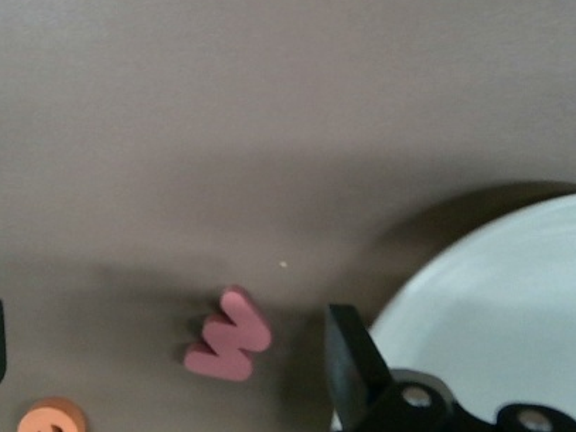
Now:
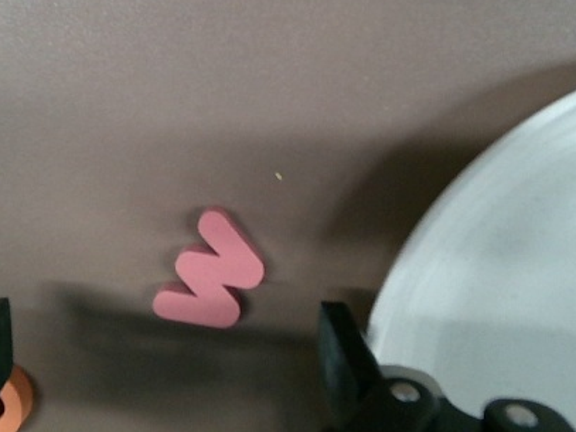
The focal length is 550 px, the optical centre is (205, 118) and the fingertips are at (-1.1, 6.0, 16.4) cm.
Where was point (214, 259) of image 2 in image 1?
[232, 328]
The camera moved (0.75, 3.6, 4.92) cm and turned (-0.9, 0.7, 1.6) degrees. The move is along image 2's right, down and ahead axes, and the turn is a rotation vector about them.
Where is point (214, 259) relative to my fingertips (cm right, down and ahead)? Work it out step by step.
Match in image 1: (232, 328)
Lens distortion: small
Without the rotation = (232, 328) rotated by (0.9, -0.7, -1.6) degrees = (231, 317)
Parallax in y = 317 - 259 = 58 px
Pixels from centre = 317 - 118 = 199 px
Depth = (focal length * move down - pixels from centre * move ahead) / parallax = (550 * 3.6 - 199 * 4.92) / 58 = (1980 - 979.08) / 58 = 1000.92 / 58 = 17.3 cm
Right of the camera = (x - centre x) * depth / focal length = (214 - 205) * 17.3 / 550 = 0.3 cm
Down from the camera = (y - centre y) * depth / focal length = (259 - 118) * 17.3 / 550 = 4.4 cm
From the fingertips = (right, down, depth) - fingertips = (0.3, 4.4, 17.3) - (-1.1, 6.0, 16.4) = (1.4, -1.6, 0.9) cm
Between the fingers? maybe
